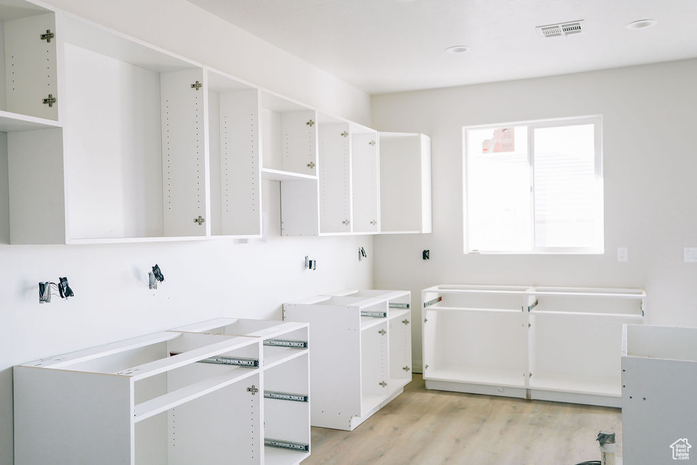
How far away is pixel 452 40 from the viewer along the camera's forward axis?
3.85 meters

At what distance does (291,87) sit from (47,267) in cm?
234

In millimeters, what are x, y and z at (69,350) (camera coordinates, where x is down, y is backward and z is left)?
(496, -2361, 1171)

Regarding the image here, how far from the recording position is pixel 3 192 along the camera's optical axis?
85.2 inches

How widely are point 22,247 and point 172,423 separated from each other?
121 centimetres

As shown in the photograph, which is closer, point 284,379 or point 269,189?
point 284,379

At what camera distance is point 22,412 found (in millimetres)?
2150

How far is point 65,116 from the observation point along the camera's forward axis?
6.75ft

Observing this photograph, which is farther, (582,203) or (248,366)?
(582,203)

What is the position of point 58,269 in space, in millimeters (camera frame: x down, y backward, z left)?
(155, -2328, 1197)

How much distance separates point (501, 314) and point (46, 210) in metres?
3.94

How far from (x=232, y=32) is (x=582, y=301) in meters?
3.48

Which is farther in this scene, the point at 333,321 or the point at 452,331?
the point at 452,331

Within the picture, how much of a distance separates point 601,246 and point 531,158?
970mm

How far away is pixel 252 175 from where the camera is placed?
3.14 meters

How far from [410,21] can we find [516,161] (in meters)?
2.11

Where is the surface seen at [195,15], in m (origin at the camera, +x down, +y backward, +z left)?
(-1.21, -3.16, 0.86)

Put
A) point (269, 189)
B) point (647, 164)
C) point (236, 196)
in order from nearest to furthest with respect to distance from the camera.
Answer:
point (236, 196), point (269, 189), point (647, 164)

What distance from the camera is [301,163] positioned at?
3.88 m

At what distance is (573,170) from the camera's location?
490cm

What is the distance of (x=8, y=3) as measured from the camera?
1.95 meters

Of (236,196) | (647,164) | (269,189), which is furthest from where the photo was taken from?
(647,164)

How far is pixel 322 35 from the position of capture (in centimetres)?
371
